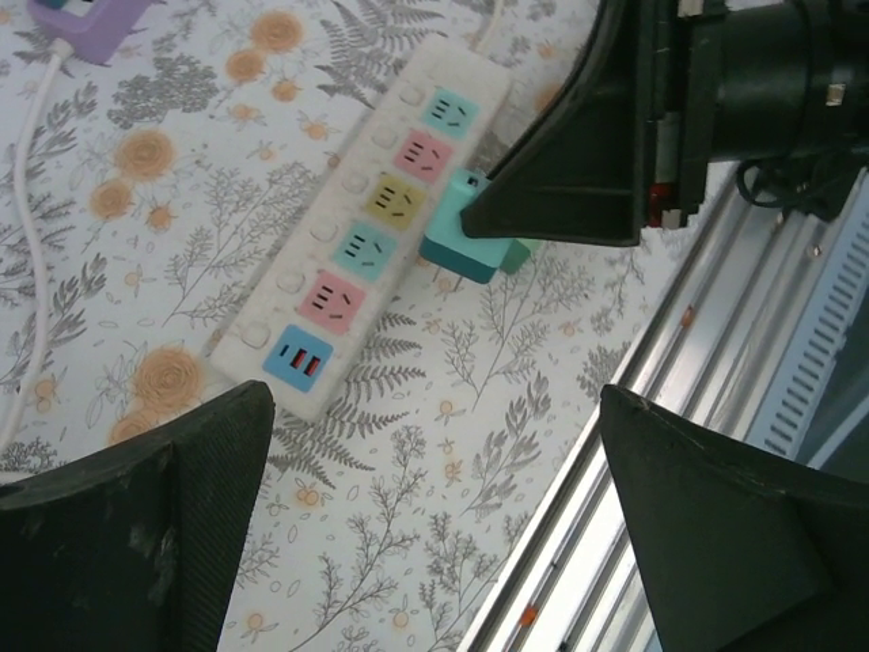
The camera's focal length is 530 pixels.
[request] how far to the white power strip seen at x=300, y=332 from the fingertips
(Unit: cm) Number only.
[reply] 21.0
